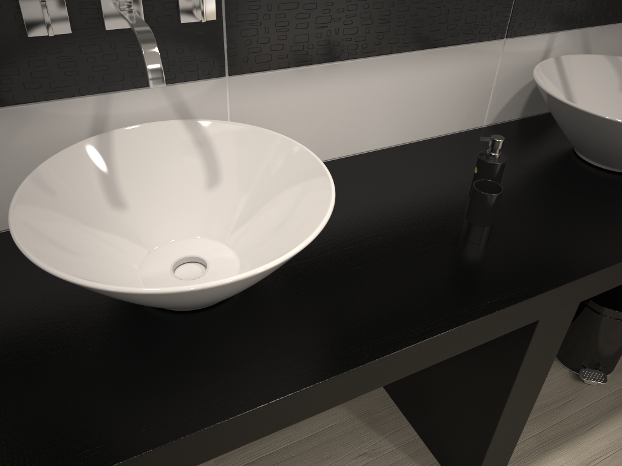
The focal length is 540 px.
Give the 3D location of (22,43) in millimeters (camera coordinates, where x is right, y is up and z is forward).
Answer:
(-542, 324, 1012)

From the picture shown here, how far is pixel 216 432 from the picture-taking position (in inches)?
32.5

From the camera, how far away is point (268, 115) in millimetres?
1343

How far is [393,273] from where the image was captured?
1.12 m

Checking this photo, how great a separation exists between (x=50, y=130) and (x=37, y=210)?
0.84 feet

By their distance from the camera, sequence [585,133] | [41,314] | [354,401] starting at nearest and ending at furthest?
1. [41,314]
2. [585,133]
3. [354,401]

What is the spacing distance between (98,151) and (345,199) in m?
0.58

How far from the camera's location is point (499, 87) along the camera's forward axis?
1.68 metres

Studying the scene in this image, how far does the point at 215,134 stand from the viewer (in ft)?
3.90

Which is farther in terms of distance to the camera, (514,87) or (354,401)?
(354,401)

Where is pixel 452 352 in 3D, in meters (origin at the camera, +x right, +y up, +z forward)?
(0.27, -0.27, 1.04)

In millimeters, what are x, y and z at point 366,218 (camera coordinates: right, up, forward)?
(132, -8, 1281)

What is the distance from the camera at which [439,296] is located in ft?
3.51

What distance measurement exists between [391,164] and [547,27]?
0.66m

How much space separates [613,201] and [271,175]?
2.96 feet

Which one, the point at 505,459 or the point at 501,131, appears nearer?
the point at 505,459

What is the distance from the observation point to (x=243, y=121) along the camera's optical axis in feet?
4.33

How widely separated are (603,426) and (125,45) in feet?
6.13

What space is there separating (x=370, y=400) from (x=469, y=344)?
0.90m

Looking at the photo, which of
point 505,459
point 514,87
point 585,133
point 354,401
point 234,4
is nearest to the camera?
point 234,4

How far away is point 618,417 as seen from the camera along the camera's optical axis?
6.06ft

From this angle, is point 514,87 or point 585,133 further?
point 514,87

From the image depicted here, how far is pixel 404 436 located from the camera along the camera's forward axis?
5.75ft
